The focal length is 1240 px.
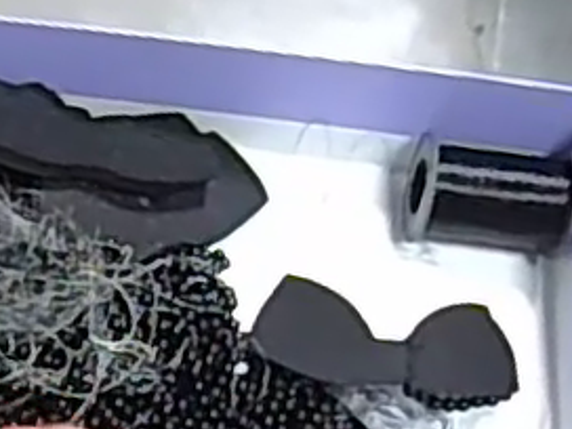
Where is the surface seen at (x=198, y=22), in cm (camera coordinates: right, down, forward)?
(-4.1, -9.0, 58.8)

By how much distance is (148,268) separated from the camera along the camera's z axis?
1.462 ft

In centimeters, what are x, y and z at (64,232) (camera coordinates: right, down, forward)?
(-7.7, 0.6, 42.5)

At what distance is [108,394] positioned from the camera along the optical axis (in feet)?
1.36

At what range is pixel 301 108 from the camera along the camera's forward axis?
50.0 centimetres

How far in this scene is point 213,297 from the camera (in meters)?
0.46

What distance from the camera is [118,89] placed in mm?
490

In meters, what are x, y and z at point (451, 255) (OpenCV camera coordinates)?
(0.064, 0.017, 0.506)

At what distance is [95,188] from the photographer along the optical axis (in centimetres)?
45.3

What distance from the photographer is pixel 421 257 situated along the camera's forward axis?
50.3cm

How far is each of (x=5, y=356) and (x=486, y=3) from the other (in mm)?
823

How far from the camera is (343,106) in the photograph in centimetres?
50.0

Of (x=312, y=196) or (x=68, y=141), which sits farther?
(x=312, y=196)

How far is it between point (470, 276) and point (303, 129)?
0.285 feet

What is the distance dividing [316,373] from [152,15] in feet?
0.69

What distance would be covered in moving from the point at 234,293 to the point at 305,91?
8.8 cm

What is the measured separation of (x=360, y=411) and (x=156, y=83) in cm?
15.1

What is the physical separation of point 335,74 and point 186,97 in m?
0.06

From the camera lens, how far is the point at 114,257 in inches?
17.21
